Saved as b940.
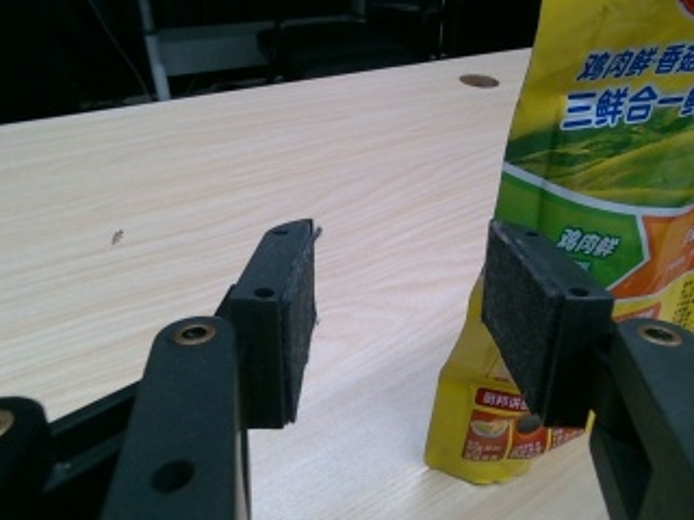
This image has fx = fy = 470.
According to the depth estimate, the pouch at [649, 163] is 109 mm from the camera.
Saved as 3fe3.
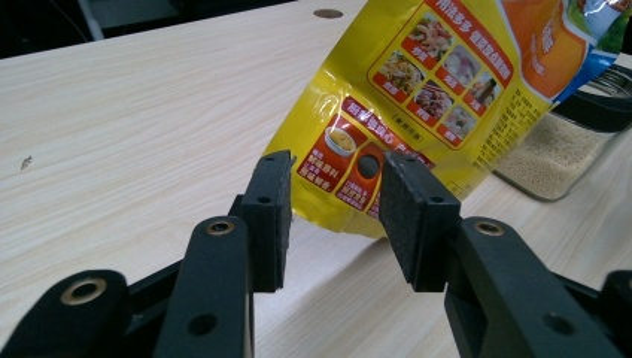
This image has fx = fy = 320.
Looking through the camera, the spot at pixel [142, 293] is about 64 mm away.
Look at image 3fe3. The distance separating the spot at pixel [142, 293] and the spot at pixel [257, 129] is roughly 236 mm.
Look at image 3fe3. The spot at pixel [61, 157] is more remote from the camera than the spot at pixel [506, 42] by 129 mm.
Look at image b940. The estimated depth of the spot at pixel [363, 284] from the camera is 279 mm.
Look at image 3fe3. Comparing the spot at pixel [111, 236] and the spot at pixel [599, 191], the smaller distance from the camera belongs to the spot at pixel [111, 236].
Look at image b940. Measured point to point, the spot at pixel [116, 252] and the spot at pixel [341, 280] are 141 mm apart.
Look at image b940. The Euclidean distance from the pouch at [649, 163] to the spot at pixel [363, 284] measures 185 mm.
